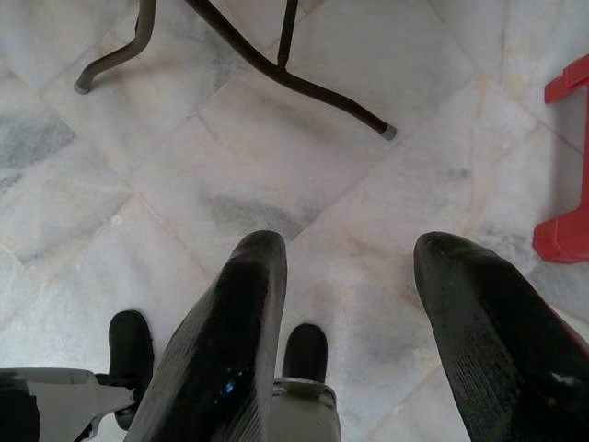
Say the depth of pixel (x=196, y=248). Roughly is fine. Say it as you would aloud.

six hundred eighty-five millimetres

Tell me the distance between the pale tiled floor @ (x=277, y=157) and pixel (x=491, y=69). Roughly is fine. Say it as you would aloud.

four hundred fifty-three millimetres

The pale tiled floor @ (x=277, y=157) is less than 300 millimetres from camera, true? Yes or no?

no

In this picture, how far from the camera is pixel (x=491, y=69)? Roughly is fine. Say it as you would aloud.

seven hundred eighteen millimetres

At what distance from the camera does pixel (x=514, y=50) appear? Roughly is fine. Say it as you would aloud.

seven hundred twenty-four millimetres

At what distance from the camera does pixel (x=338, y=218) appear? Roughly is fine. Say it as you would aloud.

six hundred seventy-eight millimetres

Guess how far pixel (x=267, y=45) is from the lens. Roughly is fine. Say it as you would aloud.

seven hundred sixty millimetres

